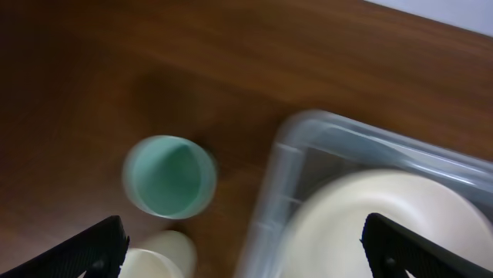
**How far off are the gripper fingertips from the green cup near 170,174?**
Estimated at 8.8 inches.

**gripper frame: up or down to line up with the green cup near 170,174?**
Move the gripper down.

